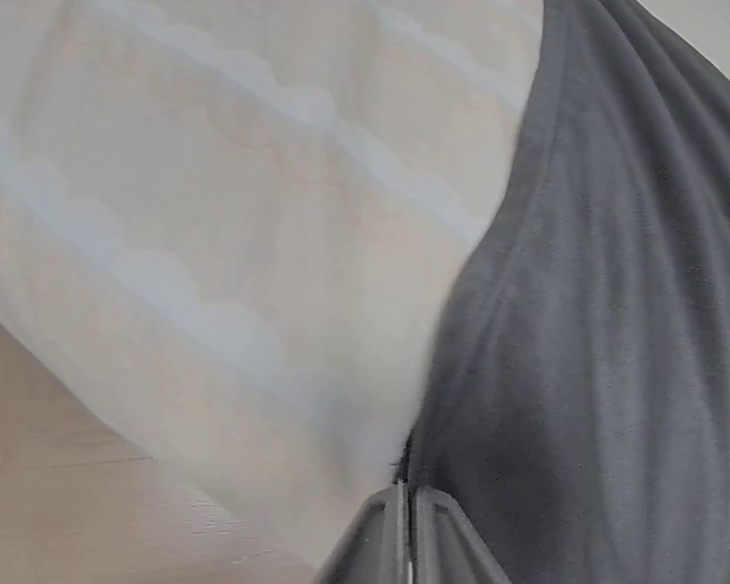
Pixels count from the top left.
Input: Less than 300 mm between the lens and pixel column 536, row 171?
Output: yes
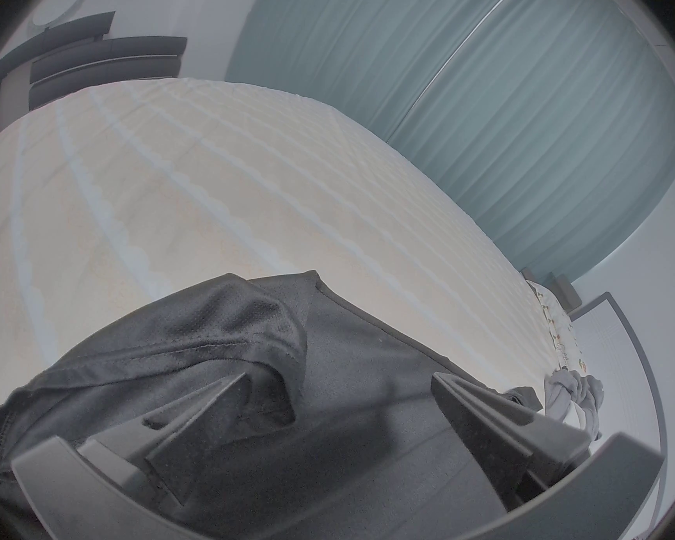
Input: Less than 200 mm between the lens and pixel column 280, row 433?
Output: yes
